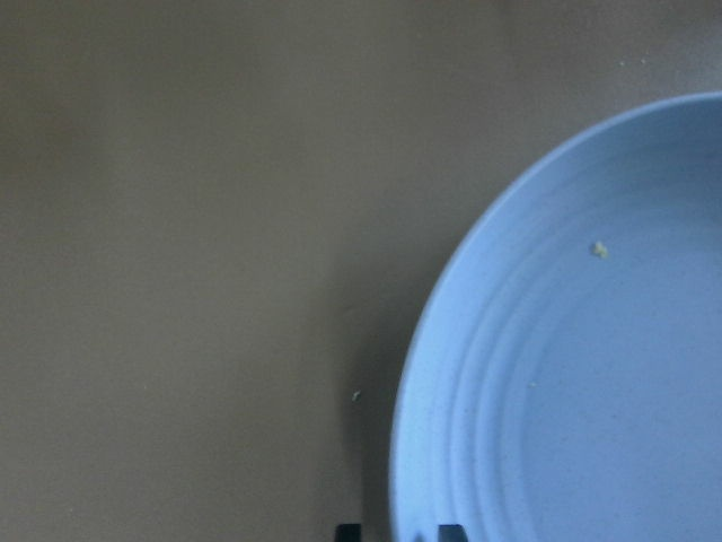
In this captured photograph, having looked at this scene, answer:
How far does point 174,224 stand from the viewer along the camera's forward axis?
177mm

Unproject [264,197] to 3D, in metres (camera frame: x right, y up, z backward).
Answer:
(-0.033, 0.026, -0.180)

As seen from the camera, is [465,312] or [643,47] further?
[643,47]

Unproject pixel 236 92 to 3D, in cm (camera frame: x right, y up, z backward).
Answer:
(-4.4, 6.4, -18.5)

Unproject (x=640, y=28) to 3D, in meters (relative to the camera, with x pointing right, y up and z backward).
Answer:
(0.105, 0.092, -0.197)

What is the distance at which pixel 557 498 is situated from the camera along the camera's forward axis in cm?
16.8

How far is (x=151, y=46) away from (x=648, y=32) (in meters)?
0.18

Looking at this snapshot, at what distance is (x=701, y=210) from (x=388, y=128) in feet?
0.37

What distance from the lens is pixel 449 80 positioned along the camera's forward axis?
0.19 metres

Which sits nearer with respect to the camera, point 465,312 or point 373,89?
point 465,312

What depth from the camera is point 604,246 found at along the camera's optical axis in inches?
6.99

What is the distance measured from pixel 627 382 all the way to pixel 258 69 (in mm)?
166

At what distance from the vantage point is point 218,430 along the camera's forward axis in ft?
0.56

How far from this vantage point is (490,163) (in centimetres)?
18.6

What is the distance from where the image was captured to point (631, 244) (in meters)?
0.18

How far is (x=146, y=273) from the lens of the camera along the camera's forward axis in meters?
0.17

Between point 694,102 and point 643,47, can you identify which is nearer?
point 694,102

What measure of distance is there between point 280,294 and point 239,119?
0.207 ft

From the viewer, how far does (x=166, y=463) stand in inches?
6.57

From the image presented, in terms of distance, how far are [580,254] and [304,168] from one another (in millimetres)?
98

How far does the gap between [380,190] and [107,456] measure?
12.4 cm
